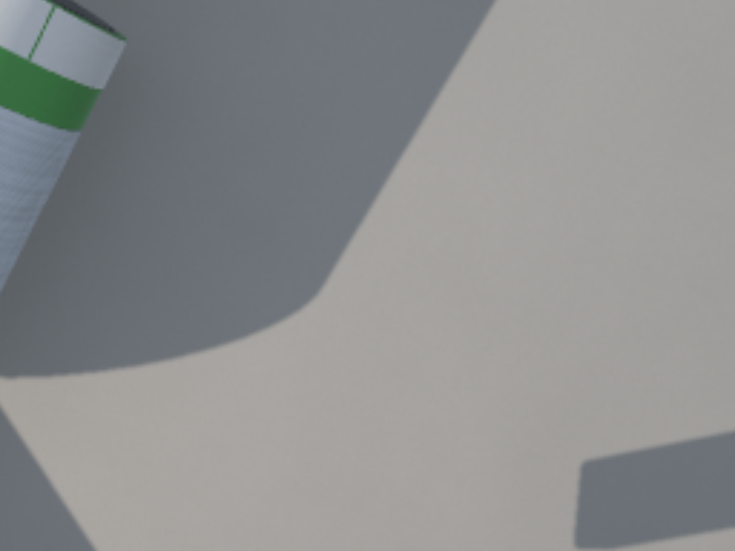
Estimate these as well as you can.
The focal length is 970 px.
The point at (254, 383) is how far from the camera, in inches?
5.6 in.
The point at (664, 208) is how far from the camera, in inches?
5.6 in.
The point at (228, 153) is how far from the camera, in inches?
5.4 in.
The point at (285, 492) is how far from the camera, in inches?
5.8 in.
The point at (205, 179) is how far from the camera, in inches?
5.4 in.
The point at (345, 549) is how far from the camera, in inches?
5.8 in.
The point at (345, 549) and the point at (254, 383): distance, in inches?
1.2 in.
how far between the point at (285, 492) and the point at (228, 153)
Measure in inches.
2.0 in.
